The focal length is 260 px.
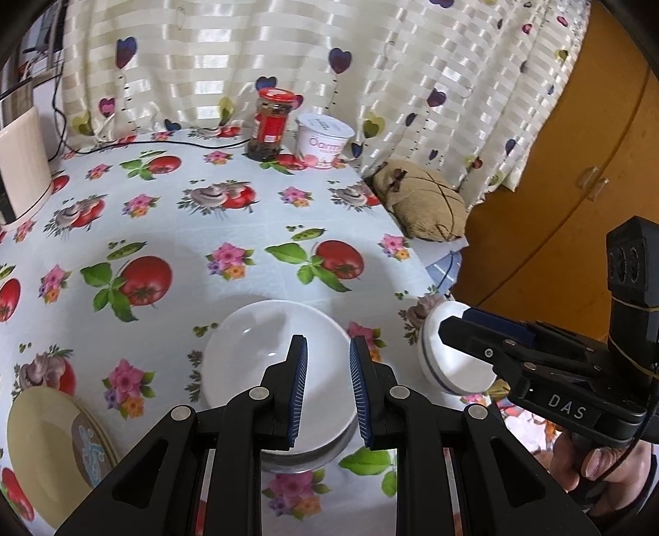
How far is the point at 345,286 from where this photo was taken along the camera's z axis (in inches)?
12.49

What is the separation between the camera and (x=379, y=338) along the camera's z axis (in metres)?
0.285

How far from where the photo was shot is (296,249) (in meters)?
0.331

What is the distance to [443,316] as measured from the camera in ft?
0.846

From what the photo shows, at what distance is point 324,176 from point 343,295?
0.871ft

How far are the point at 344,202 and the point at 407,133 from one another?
42.8cm

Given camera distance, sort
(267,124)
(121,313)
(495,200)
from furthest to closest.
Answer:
(495,200) > (267,124) > (121,313)

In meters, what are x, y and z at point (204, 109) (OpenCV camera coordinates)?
(-0.263, -0.342, 0.430)

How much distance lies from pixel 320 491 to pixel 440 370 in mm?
157

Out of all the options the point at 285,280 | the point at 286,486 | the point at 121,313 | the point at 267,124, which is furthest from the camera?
the point at 267,124

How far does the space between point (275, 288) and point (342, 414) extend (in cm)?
16.5

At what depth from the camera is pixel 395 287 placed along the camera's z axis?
0.343 meters

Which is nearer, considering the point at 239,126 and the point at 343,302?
the point at 343,302

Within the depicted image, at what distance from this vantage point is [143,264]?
0.795ft

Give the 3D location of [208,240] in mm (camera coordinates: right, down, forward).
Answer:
(-149, -36, 295)

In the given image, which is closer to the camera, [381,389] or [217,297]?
[381,389]

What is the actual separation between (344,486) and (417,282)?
282mm

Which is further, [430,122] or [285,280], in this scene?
[430,122]

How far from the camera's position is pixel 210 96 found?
0.412m

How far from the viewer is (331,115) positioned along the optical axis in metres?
0.546

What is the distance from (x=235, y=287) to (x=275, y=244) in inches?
3.27

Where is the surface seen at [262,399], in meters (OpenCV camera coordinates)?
(-0.021, 0.040, 0.071)

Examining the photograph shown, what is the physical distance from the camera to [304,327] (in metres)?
0.194
